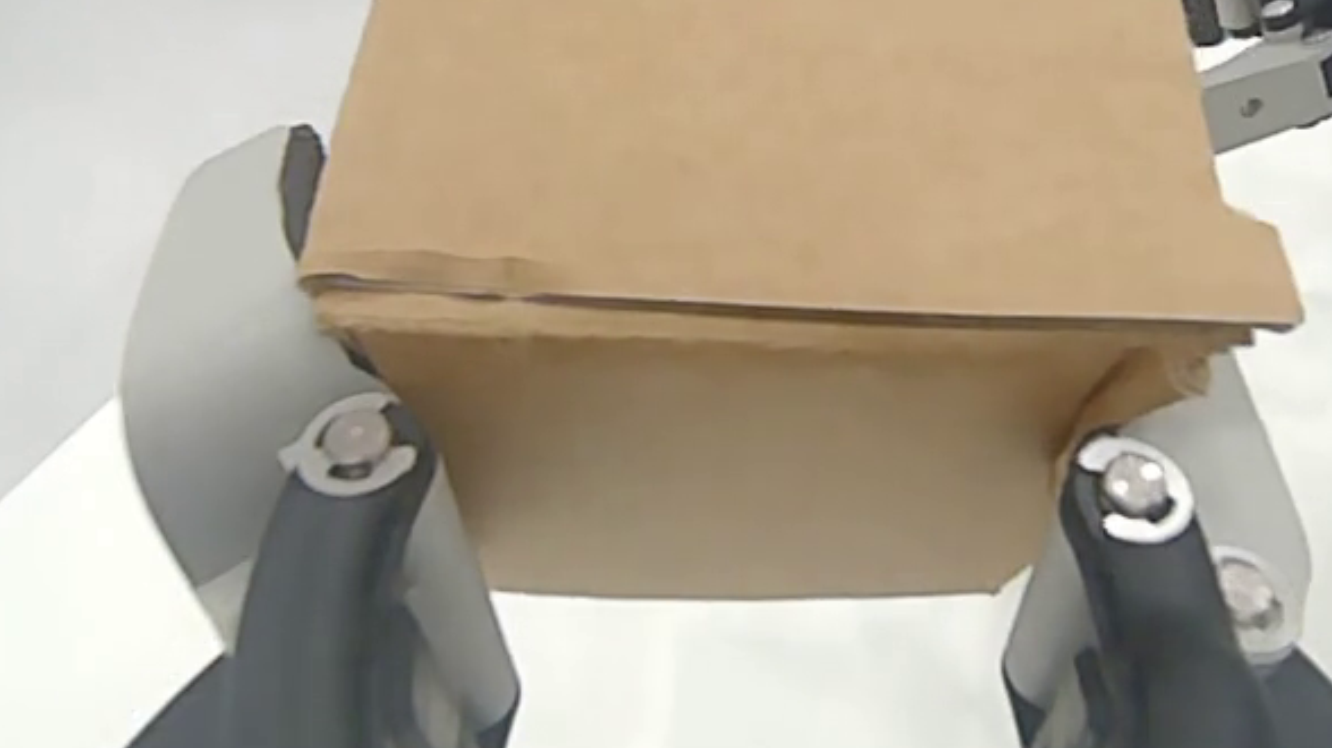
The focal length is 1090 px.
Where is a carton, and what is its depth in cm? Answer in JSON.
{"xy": [775, 28], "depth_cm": 10.1}
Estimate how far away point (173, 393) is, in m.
0.087
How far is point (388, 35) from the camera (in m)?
0.098
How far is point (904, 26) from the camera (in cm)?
10.2
